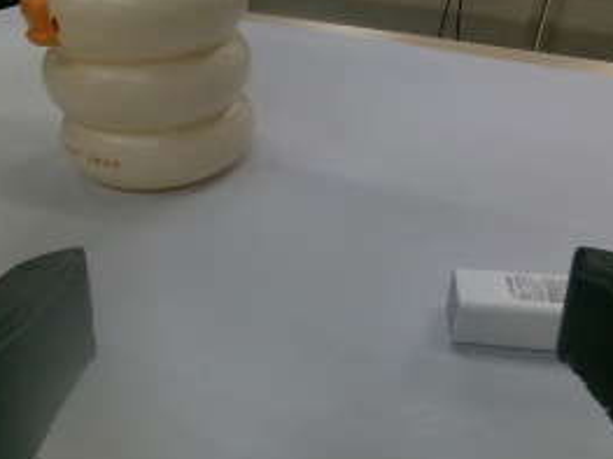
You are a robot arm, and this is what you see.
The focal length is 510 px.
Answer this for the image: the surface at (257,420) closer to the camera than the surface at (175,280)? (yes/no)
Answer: Yes
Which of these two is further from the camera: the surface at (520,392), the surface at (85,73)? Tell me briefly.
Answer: The surface at (85,73), by depth.
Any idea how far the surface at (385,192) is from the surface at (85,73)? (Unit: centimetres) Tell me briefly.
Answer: Best guess: 14.7 centimeters.
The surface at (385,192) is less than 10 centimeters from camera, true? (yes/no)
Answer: No
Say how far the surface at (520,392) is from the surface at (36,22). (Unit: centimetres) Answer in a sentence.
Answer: I get 22.5 centimeters.
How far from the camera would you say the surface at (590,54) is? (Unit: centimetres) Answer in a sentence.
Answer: Its depth is about 134.8 centimeters.
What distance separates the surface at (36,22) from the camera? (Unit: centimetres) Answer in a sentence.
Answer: It's about 19.9 centimeters away.
